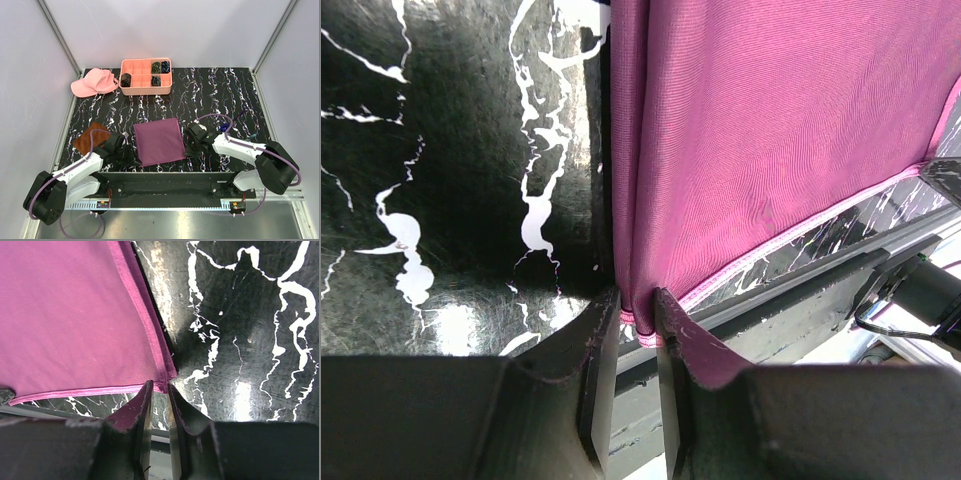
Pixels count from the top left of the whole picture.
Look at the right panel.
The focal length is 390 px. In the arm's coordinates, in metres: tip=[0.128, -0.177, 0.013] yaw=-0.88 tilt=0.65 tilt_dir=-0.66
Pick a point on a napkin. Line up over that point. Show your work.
Napkin: pixel (771, 130)
Where the gripper would land: (637, 294)
Offset right in the picture ≈ 0.066 m
Offset up in the picture ≈ 0.047 m
Picture right, in the arm's axes = (cos(yaw), sin(yaw)) = (cos(-0.88), sin(-0.88)) = (0.637, -0.771)
Picture up, in the arm's axes = (-sin(yaw), cos(yaw)) = (0.771, 0.637)
Move = offset right · picture right + offset up · picture up = 0.066 · (0.637, -0.771) + 0.047 · (0.771, 0.637) = (0.078, -0.021) m
Target = tip + move = (0.128, -0.177) + (0.078, -0.021) = (0.206, -0.198) m
Length of the move = √(0.078² + (-0.021)²) = 0.081 m
Already lined up (within 0.02 m)? 0.081 ≥ 0.02, so no
